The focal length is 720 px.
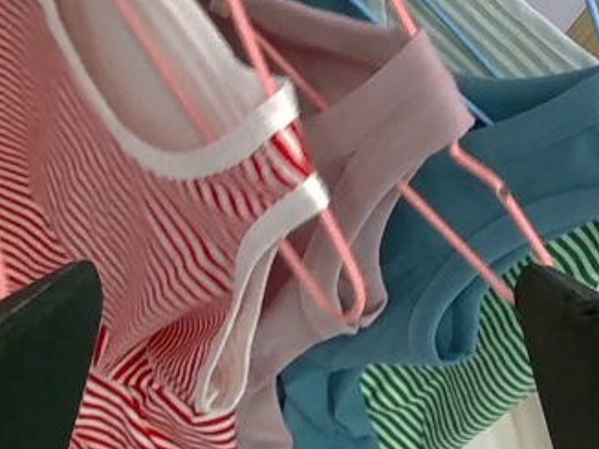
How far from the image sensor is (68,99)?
41.8 centimetres

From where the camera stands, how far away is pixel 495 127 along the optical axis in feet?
1.17

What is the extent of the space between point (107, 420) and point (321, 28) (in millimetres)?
358

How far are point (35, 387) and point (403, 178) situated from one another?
23.0 centimetres

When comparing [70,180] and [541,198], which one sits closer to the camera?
[541,198]

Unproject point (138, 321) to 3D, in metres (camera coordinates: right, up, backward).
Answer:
(-0.092, -0.055, -0.418)

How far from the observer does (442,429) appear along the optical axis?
23.10 inches

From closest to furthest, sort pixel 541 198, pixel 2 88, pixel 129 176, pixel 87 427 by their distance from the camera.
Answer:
pixel 541 198, pixel 129 176, pixel 2 88, pixel 87 427

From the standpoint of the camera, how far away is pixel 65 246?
469mm

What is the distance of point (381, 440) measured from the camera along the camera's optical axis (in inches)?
24.44

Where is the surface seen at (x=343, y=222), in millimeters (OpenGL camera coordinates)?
(23, 1, -364)

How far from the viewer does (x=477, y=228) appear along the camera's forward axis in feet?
1.29

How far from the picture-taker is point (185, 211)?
351 mm

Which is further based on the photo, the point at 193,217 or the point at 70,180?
the point at 70,180

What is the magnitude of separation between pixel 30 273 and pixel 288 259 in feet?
0.92

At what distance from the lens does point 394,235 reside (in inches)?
17.25

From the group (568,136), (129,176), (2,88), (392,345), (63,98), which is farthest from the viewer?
(2,88)

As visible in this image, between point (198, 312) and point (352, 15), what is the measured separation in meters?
0.19

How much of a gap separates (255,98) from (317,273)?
14.6 cm

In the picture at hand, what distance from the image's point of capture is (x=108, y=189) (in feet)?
1.34

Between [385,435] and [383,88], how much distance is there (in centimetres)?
40.1

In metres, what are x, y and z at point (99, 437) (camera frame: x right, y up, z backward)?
(-0.150, -0.159, -0.550)
